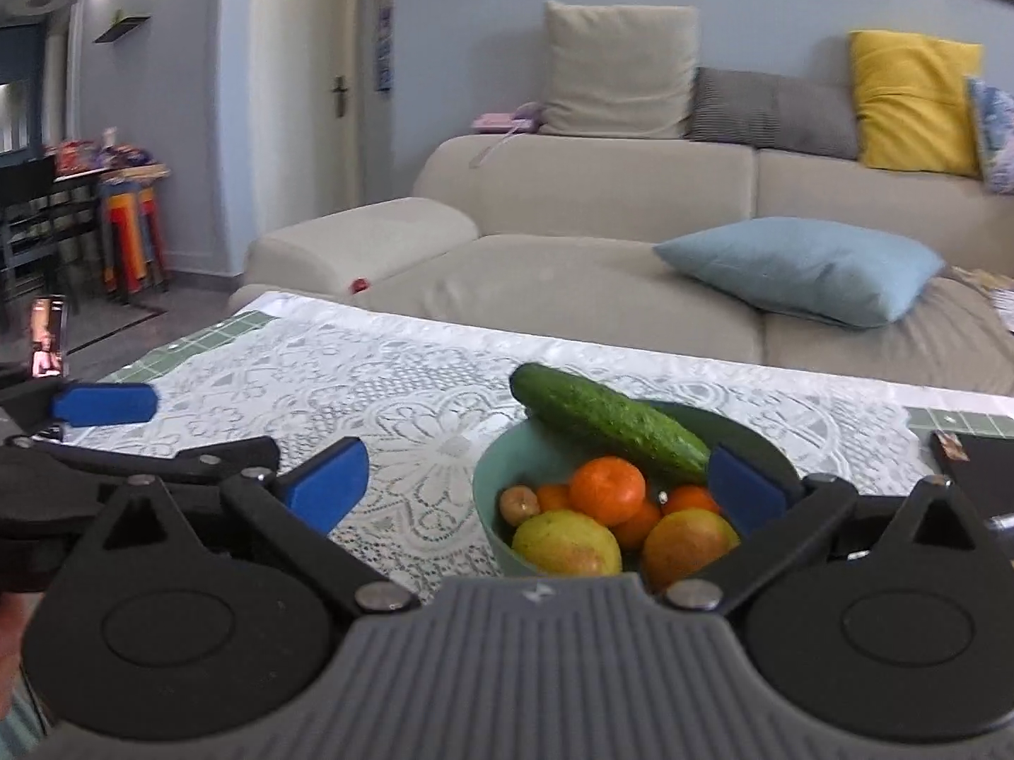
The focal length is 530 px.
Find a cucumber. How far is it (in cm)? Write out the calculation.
Location: (569, 404)
Edges: (600, 444), (623, 394)
Span in pixels = sqrt((623 - 600)^2 + (444 - 394)^2) = 55 px
True span ≈ 3.7 cm
Depth = focal length * true span / span in pixels = 530 * 3.7 / 55 = 35.7 cm
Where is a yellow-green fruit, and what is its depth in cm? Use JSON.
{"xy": [557, 541], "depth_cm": 27.4}
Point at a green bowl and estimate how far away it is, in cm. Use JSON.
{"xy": [534, 454], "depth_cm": 36.1}
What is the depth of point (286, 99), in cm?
247.9
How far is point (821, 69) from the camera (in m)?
1.25
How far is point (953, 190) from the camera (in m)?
1.06
